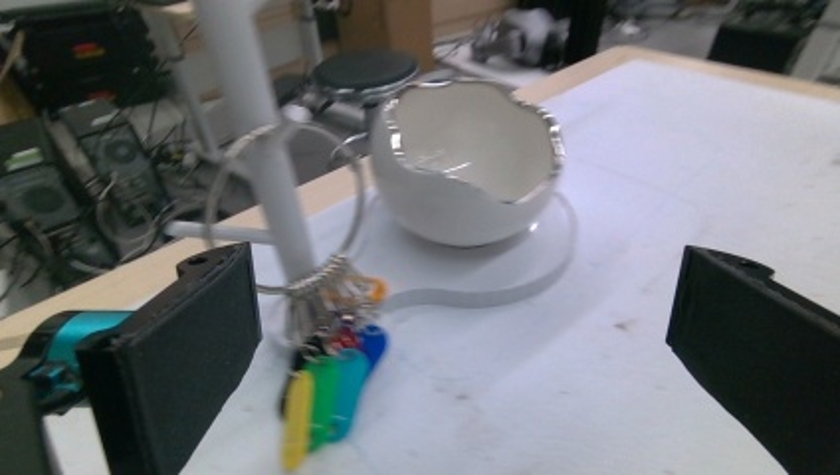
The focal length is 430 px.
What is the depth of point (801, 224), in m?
0.346
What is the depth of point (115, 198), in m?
1.388
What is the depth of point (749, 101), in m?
0.532
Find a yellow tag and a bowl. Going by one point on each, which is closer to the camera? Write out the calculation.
Yellow tag: pixel (302, 386), depth ≈ 21.1 cm
Bowl: pixel (464, 143), depth ≈ 34.3 cm
Depths: 21.1 < 34.3
Closer: yellow tag
